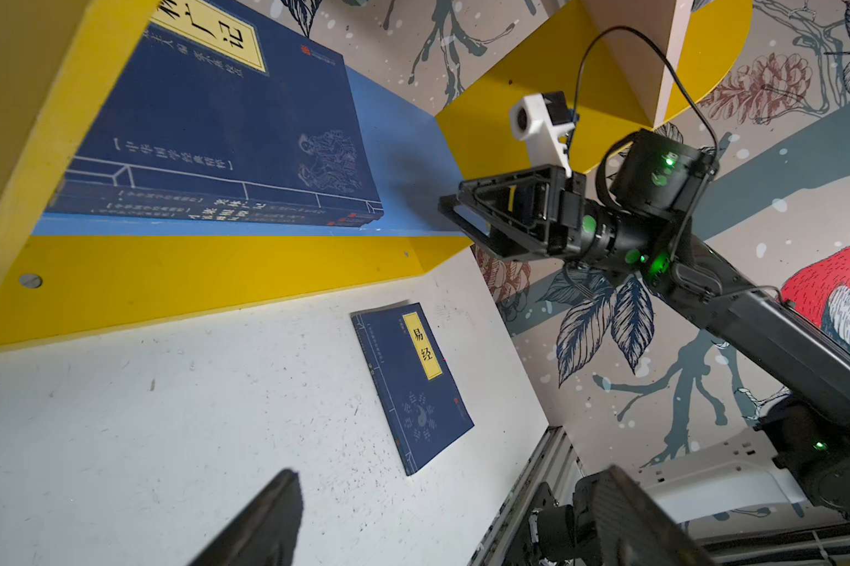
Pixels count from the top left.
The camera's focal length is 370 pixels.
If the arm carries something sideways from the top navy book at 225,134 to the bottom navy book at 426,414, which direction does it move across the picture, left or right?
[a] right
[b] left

[a]

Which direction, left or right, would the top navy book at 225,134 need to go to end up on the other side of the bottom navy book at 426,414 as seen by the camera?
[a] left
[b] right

[b]

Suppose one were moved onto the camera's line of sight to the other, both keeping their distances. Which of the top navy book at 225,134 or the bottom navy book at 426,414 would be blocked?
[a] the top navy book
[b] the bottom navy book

[b]

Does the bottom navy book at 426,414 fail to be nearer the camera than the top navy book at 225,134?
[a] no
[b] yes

[b]

